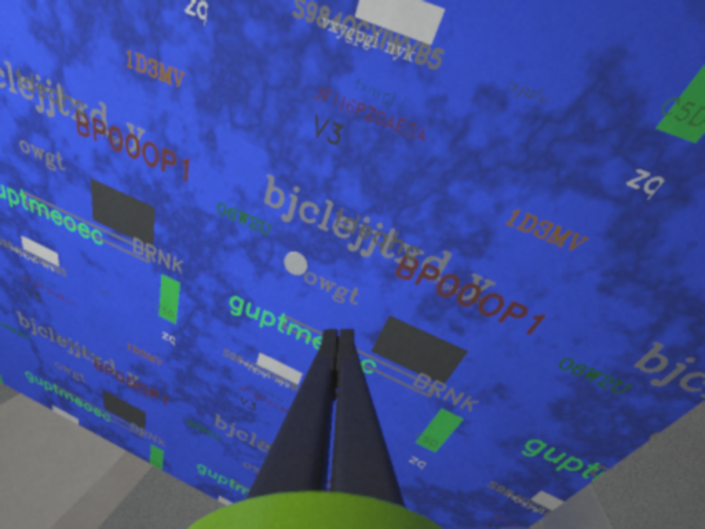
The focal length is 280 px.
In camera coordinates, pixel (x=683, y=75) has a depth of 0.146 m.
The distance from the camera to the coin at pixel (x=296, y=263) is 0.242 m.
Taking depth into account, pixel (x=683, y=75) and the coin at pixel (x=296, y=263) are 0.263 m apart.
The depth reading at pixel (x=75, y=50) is 0.223 m.
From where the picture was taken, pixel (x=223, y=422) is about 0.355 m away.
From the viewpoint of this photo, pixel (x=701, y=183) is 0.160 m away.
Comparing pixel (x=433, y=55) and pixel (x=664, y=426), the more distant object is pixel (x=664, y=426).
